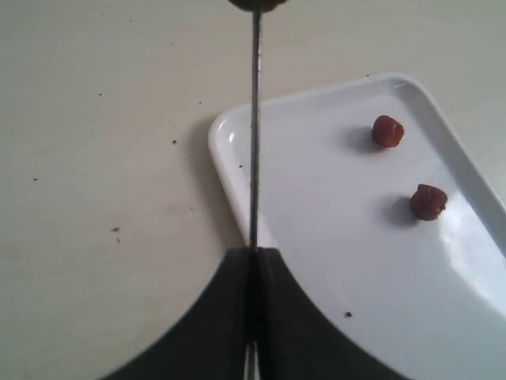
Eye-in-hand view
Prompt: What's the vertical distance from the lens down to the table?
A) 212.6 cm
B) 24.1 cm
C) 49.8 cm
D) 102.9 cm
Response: B) 24.1 cm

